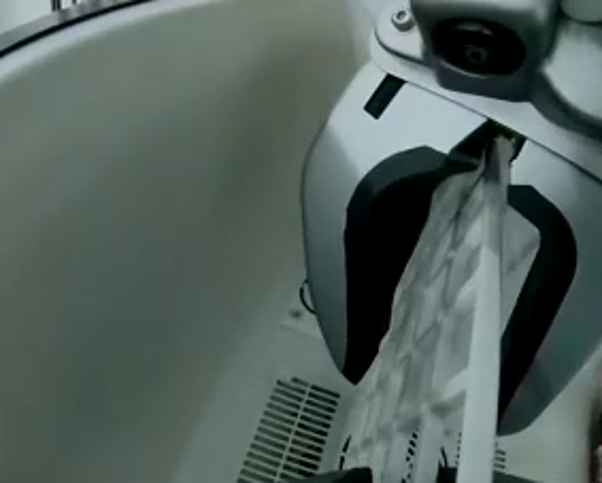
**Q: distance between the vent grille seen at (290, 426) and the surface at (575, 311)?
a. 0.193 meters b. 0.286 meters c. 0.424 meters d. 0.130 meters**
a. 0.193 meters

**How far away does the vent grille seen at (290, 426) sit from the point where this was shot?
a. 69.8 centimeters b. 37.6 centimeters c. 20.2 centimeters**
c. 20.2 centimeters

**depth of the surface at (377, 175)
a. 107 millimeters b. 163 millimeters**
a. 107 millimeters

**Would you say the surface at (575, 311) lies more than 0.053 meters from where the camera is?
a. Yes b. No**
a. Yes

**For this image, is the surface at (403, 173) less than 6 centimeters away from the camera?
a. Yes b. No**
b. No

